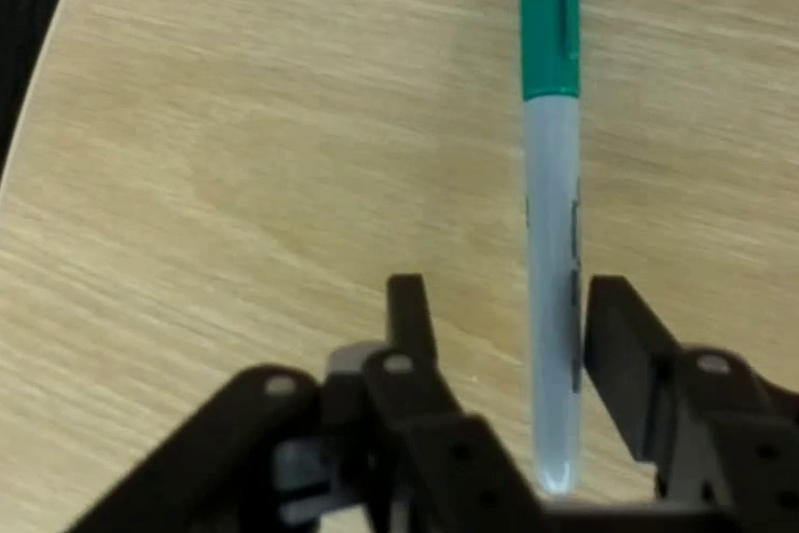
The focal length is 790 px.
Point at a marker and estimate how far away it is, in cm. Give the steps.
Position in the image: (553, 172)
Edges: (525, 189), (578, 189)
Size in pixels = 578 - 525 = 53 px
Physical size ≈ 1.1 cm
Distance = focal length · physical size / size in pixels = 790 · 1.1 / 53 = 16.4 cm
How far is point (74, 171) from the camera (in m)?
0.23
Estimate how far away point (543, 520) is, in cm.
8.4
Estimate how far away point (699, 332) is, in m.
0.19
